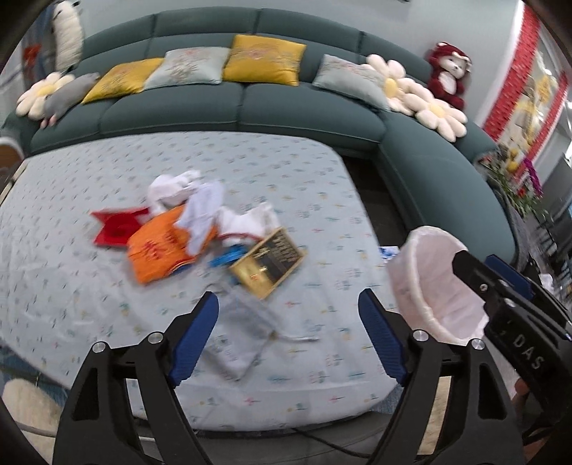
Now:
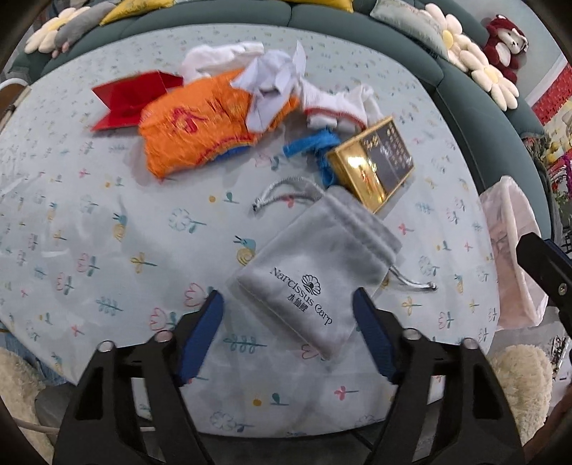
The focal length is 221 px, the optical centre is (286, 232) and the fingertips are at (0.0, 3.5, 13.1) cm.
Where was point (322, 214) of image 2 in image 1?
[228, 303]
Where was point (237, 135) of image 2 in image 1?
[183, 258]
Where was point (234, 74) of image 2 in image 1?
[179, 211]
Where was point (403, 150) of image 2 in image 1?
[291, 248]
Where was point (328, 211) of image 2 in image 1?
[232, 301]
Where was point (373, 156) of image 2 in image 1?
[263, 261]
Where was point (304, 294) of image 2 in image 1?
[219, 345]
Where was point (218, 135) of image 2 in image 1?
[172, 259]
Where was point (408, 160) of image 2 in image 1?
[294, 254]
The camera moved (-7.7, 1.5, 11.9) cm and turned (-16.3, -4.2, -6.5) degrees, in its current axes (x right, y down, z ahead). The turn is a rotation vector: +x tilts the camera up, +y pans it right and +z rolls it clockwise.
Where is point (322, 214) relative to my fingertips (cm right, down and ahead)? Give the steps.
Same point in image 1: (228, 303)
Lens distortion: small
With the camera's turn undone = (228, 303) rotated by (16.3, 4.2, 6.5) degrees = (243, 232)
Parallax in x = 243 − 322 = -79 px
Pixels from centre = 243 − 286 = -43 px
Depth = (focal length × move right − pixels from centre × move ahead) ÷ parallax = (221 × (-7.7) − (-43) × 11.9) ÷ (-79) = (-1701.7 − (-511.7)) ÷ (-79) = -1190 ÷ (-79) = 15.1 cm
Right of the camera = (x − centre x) × depth ÷ focal length = (322 − 286) × 15.1 ÷ 221 = 2.5 cm
Down from the camera = (y − centre y) × depth ÷ focal length = (214 − 232) × 15.1 ÷ 221 = -1.2 cm
From the fingertips = (right, down, depth) − fingertips = (2.5, -1.2, 15.1) − (0.0, 3.5, 13.1) = (2.5, -4.7, 2.0) cm
Between the fingers? no
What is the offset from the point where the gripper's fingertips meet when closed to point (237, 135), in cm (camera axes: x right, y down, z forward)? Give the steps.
Same point in image 1: (183, 258)
Lens distortion: too large to triangulate
Depth by eye ≈ 14.9 cm
Right of the camera ≈ -3.6 cm
Down from the camera ≈ -7.1 cm
From the fingertips = (right, down, depth) − fingertips = (-3.6, -7.1, 14.9) − (0.0, 3.5, 13.1) = (-3.6, -10.6, 1.8) cm
Between the fingers? no
